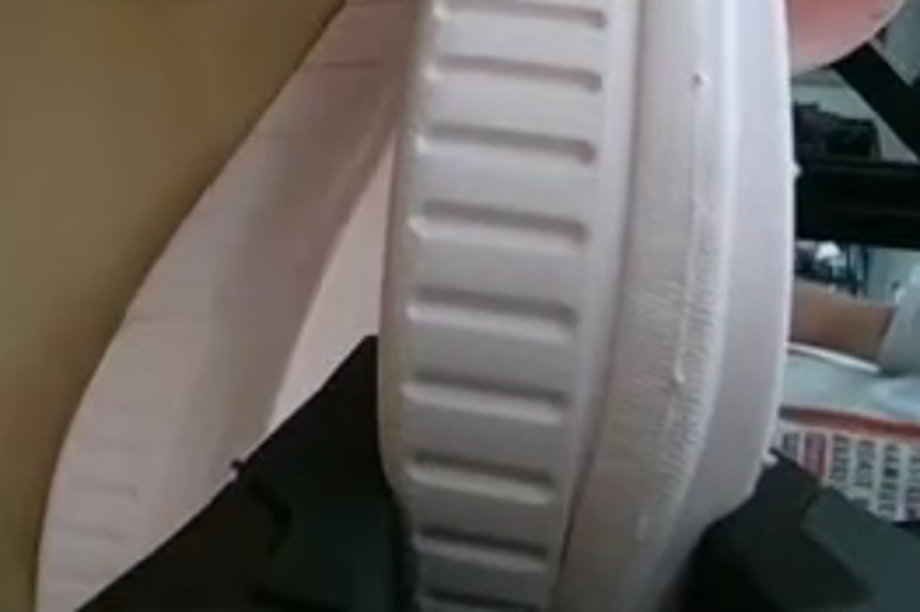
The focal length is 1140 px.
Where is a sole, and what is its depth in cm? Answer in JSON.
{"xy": [592, 176], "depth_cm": 7.2}
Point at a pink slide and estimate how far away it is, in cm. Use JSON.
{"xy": [554, 257], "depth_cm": 7.2}
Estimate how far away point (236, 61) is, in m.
0.195
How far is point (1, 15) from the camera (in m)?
0.138
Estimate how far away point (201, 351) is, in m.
0.150
